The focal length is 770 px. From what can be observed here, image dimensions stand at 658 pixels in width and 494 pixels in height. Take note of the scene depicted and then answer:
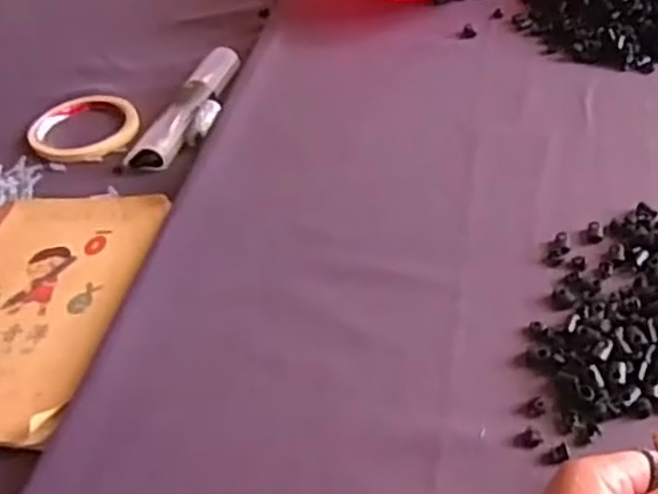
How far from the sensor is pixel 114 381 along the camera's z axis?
1.745 ft

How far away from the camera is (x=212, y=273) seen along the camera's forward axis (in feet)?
1.893

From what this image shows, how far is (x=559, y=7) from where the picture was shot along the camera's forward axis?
720mm

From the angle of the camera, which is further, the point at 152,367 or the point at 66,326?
the point at 66,326

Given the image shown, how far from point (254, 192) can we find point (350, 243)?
101mm

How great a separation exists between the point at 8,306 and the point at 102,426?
154mm

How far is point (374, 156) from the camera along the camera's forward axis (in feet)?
2.085

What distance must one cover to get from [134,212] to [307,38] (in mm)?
261

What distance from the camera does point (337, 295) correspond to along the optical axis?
553mm

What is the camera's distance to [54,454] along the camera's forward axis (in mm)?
505

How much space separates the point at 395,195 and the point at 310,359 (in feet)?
0.491

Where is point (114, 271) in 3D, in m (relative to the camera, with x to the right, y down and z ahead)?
(-0.157, 0.016, 0.623)

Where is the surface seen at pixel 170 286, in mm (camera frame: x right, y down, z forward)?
(-108, 25, 575)

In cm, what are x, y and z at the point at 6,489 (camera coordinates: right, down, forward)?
(-19.0, 14.4, 53.0)

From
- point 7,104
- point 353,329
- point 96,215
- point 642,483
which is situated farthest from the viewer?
point 7,104

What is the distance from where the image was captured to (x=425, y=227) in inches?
22.52

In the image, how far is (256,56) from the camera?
78.0 cm

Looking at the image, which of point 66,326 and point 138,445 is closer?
point 138,445

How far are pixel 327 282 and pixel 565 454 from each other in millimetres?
208

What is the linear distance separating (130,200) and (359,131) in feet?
0.640

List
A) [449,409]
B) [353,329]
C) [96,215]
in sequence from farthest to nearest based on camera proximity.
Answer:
1. [96,215]
2. [353,329]
3. [449,409]

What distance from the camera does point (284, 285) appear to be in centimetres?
56.5

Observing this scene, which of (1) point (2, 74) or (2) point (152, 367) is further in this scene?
(1) point (2, 74)
